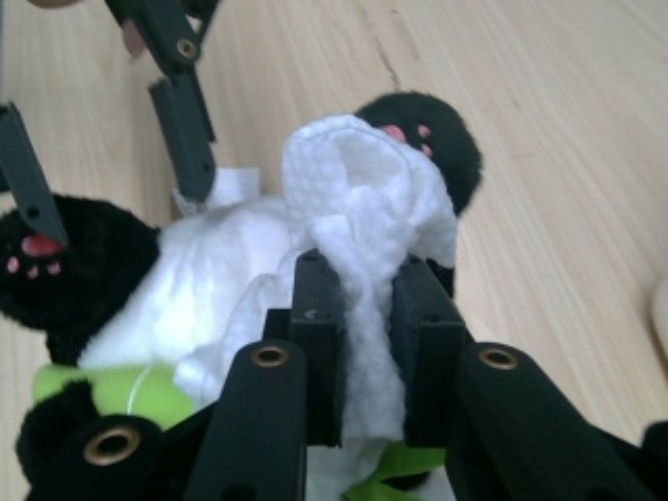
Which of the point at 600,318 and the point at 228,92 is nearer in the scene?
the point at 600,318

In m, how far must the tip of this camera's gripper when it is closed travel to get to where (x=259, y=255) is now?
0.025

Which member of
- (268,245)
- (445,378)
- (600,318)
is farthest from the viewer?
(600,318)

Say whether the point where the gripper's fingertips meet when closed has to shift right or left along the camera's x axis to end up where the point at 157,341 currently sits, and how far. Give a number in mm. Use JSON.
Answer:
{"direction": "left", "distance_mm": 52}

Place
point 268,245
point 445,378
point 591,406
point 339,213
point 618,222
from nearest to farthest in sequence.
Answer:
point 445,378
point 339,213
point 268,245
point 591,406
point 618,222

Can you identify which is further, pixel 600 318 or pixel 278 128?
pixel 278 128

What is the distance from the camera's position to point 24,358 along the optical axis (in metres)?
0.211

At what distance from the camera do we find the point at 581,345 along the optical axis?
0.252 m

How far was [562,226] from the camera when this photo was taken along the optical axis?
28.6cm

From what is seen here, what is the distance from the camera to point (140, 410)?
10.3 centimetres

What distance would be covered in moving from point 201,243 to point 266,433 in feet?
0.314

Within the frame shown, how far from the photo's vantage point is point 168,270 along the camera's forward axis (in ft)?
0.469

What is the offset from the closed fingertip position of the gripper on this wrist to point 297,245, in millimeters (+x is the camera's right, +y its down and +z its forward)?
(-11, -10, -8)

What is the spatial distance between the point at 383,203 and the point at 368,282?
17 millimetres

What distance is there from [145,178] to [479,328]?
209 millimetres

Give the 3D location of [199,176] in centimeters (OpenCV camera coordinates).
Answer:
(-4.3, -2.4, 14.3)

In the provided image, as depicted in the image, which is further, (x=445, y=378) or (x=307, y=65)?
(x=307, y=65)

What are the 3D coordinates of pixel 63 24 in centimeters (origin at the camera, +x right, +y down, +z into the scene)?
(-19.2, -16.1, 30.9)

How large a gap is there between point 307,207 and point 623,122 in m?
0.326

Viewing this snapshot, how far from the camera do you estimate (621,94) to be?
346 mm

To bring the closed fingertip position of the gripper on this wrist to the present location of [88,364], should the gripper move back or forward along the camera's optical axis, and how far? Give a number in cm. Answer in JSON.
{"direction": "forward", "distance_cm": 2.4}

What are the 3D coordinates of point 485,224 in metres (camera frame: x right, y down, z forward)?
(0.091, -0.016, 0.279)

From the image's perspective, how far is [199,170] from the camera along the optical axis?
0.143m

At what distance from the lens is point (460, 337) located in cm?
7.6

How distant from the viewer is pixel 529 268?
269mm

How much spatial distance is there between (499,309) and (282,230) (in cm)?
17.3
